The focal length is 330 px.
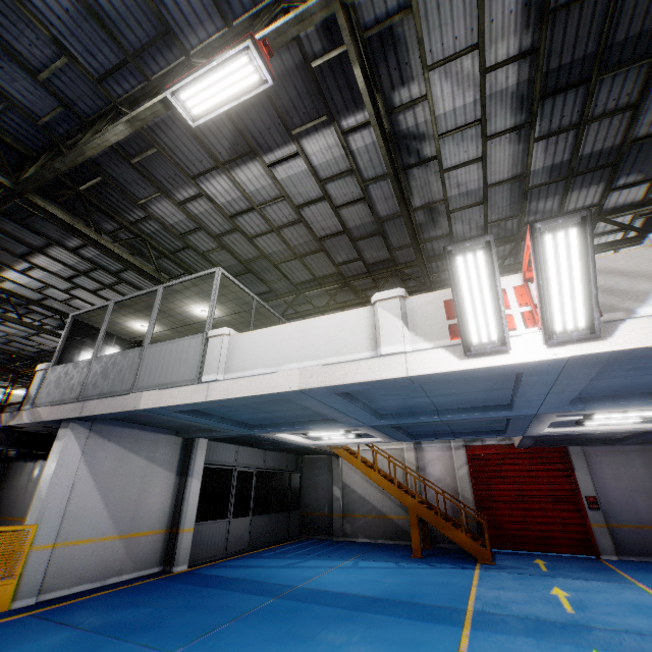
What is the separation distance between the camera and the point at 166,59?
19.3ft

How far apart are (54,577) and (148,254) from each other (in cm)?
840

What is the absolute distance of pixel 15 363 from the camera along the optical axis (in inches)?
792

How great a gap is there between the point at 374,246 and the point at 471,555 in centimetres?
1189

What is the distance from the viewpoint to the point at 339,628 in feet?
19.3

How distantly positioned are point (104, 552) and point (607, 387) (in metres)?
12.2

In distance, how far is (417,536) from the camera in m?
12.0

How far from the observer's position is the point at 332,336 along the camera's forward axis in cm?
593

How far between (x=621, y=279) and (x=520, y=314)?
1285 mm

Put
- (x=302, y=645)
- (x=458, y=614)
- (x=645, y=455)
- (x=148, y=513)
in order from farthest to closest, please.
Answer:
(x=645, y=455), (x=148, y=513), (x=458, y=614), (x=302, y=645)

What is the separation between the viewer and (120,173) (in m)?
8.03

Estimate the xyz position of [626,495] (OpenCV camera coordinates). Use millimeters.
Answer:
(11152, 6305, 12117)

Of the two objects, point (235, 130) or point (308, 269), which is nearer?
point (235, 130)

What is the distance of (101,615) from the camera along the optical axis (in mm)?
6383

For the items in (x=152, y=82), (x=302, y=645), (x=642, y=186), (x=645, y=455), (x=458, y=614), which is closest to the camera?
(x=302, y=645)

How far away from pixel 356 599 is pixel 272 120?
420 inches

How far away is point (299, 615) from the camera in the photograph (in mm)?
6422

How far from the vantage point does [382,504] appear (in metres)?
15.4

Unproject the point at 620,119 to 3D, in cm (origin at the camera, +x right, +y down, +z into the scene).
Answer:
(616, -431, 681)

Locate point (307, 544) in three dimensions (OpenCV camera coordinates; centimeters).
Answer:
(-83, 963, 1437)

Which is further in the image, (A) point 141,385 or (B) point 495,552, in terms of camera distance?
(B) point 495,552

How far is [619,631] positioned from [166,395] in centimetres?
957

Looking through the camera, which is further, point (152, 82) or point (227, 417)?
point (227, 417)
